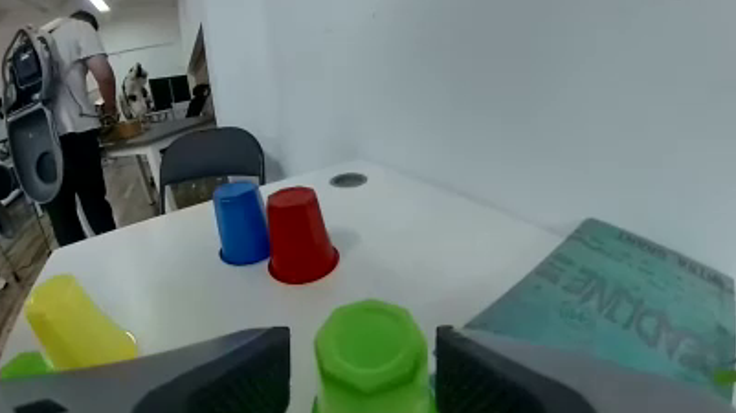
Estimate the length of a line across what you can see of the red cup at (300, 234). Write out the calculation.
Physical size ≈ 5.3 cm
Opposite edges: (271, 236), (328, 234)
Size in pixels = sqrt((328 - 271)^2 + (236 - 234)^2) = 57 px
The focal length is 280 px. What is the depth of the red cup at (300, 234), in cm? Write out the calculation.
Distance = focal length * physical size / size in pixels = 280 * 5.3 / 57 = 26.0 cm
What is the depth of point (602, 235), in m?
0.225
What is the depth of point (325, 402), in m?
0.115
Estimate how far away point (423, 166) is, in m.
0.461
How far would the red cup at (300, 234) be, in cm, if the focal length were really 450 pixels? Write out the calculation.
Distance = focal length * physical size / size in pixels = 450 * 5.3 / 57 = 41.8 cm
